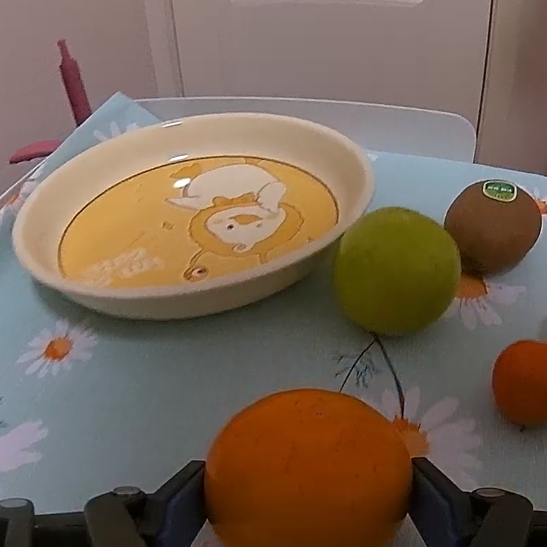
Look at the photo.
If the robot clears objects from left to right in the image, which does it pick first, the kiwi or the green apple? the green apple
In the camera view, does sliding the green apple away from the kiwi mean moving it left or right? left
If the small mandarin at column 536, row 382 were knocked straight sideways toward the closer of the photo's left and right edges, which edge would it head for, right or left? right
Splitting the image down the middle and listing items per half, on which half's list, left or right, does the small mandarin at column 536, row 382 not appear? left
